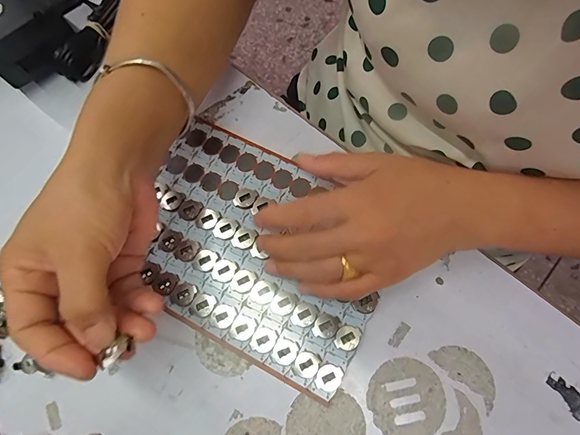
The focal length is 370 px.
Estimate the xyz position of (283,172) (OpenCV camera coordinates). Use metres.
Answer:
(-0.005, -0.039, 0.321)

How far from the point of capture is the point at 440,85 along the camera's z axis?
0.232m

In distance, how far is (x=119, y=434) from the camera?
0.274 metres

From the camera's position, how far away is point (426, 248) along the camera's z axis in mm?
241

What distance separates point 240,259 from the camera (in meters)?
0.301

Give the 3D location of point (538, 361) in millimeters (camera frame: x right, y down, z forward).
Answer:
(179, 104, 246)

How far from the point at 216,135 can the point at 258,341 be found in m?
0.185

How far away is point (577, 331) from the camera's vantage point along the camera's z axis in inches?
9.68

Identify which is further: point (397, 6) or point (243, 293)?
point (243, 293)

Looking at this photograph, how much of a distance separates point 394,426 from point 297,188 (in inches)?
7.66

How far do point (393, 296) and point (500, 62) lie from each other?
174mm

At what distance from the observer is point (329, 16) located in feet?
4.330

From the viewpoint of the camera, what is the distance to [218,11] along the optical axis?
0.995ft

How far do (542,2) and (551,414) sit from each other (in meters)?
0.257

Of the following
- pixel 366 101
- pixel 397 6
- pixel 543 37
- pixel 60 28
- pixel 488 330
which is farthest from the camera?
pixel 60 28

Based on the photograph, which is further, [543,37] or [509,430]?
[509,430]

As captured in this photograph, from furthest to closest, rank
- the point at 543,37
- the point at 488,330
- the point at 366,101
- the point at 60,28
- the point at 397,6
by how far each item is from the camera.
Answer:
the point at 60,28
the point at 366,101
the point at 488,330
the point at 397,6
the point at 543,37

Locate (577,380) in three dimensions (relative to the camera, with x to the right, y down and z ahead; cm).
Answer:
(20.2, 11.4, 23.8)

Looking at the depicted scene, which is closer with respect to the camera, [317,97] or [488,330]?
[488,330]

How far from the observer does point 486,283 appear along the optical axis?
0.271 m

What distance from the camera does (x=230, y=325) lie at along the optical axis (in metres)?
0.281

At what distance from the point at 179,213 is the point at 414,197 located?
0.639 ft

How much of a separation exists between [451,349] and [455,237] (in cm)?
8.7
